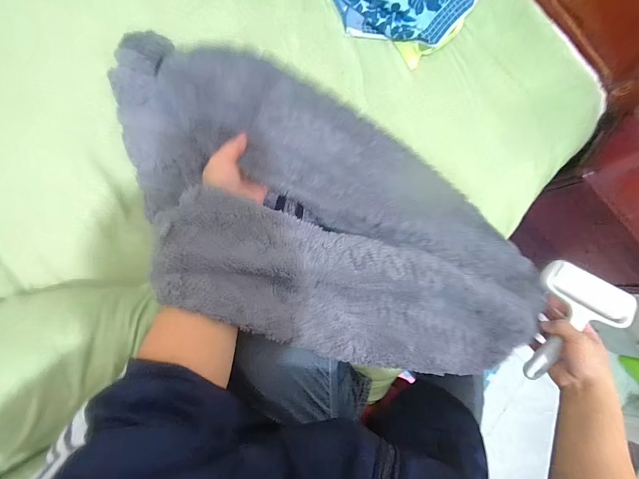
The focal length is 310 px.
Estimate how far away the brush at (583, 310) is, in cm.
44.4
